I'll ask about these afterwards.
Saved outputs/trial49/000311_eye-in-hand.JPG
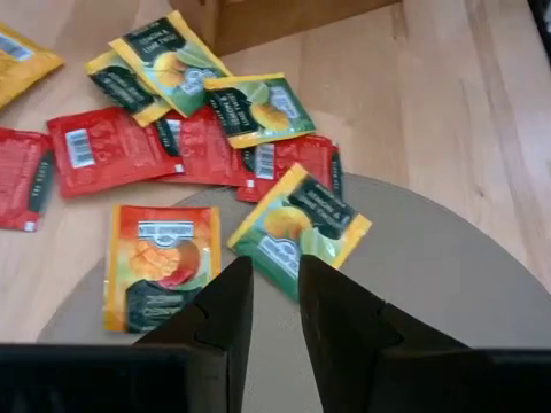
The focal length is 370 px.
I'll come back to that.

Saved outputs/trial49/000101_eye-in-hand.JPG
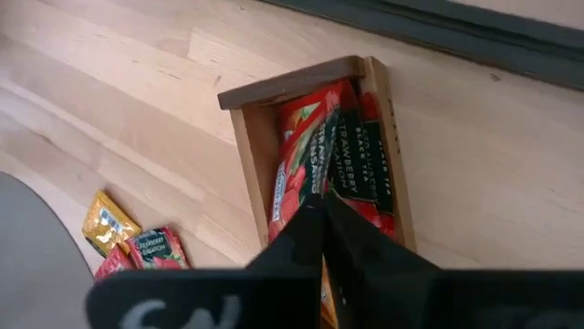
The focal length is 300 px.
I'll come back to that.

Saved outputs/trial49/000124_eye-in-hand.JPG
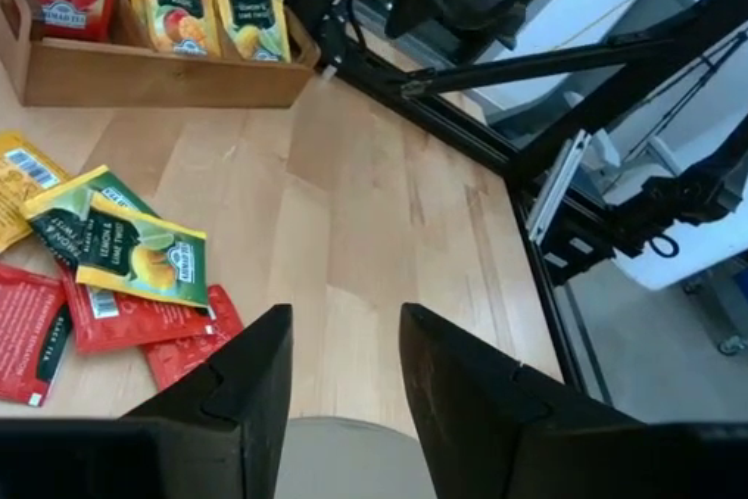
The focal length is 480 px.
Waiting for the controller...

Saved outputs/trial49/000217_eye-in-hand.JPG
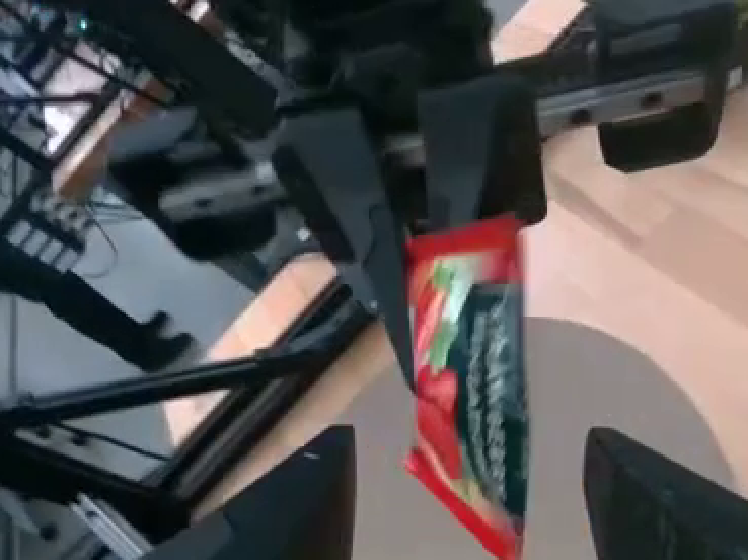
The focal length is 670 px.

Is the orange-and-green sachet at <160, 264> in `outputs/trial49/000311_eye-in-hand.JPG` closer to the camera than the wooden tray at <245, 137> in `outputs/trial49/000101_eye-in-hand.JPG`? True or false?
False.
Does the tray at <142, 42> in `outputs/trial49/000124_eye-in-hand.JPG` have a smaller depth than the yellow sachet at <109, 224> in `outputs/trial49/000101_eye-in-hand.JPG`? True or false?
False.
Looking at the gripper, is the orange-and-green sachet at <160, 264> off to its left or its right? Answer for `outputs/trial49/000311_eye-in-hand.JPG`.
left
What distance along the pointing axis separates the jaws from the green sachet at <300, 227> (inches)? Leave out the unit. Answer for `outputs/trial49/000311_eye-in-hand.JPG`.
5.0
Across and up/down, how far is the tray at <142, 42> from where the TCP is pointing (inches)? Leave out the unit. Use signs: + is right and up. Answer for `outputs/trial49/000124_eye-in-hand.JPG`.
-5.2, 3.1
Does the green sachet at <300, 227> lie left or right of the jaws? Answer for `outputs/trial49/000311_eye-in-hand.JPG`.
right
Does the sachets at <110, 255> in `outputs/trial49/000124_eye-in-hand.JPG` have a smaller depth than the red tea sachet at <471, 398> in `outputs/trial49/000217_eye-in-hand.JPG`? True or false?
False.
